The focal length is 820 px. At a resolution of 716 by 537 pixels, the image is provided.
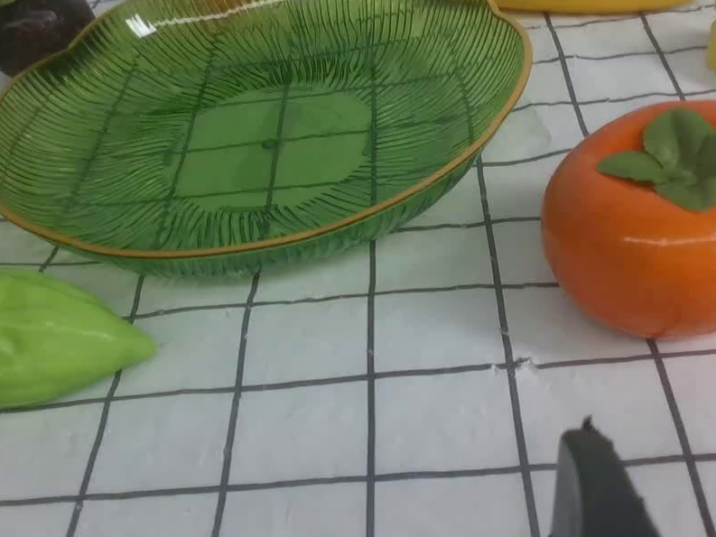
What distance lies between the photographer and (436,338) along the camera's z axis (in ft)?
0.954

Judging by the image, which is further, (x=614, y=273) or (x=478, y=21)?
(x=478, y=21)

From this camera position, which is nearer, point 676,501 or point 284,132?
point 676,501

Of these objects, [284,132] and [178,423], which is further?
[284,132]

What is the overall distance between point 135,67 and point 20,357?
0.217m

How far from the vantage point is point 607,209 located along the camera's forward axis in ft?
0.820

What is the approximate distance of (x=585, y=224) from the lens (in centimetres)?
25.4

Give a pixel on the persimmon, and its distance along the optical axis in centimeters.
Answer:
[677, 222], 24.0 centimeters

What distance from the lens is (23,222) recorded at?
0.319 m

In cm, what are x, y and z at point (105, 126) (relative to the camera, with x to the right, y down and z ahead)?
(-13.1, -7.3, 42.6)

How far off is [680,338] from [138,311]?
0.658ft

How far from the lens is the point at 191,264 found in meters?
0.299

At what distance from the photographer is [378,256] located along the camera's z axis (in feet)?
1.074

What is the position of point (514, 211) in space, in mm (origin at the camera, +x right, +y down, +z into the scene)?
(64, -23, 336)

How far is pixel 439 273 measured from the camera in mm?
315

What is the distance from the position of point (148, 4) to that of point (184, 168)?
110 millimetres

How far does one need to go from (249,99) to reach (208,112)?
23 millimetres

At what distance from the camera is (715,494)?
9.14 inches
